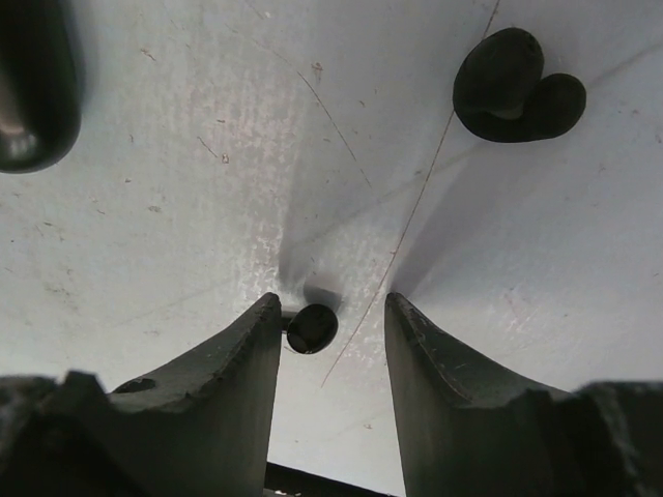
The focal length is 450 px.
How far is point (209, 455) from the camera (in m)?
0.069
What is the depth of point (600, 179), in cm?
10.9
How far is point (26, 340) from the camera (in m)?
0.206
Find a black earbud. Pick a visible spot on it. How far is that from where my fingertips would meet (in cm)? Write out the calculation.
Where the fingertips would meet: at (330, 302), depth ≈ 14.9 cm
Black earbud: at (517, 106), depth ≈ 9.0 cm
Forward = object depth − fingertip depth = 9.0 − 14.9 = -5.9 cm
Right of the fingertips ≈ 3.8 cm
Down from the fingertips ≈ -4.7 cm
Total distance = √(forward² + right² + down²) = √((-5.9)² + 3.8² + (-4.7)²) = 8.4 cm
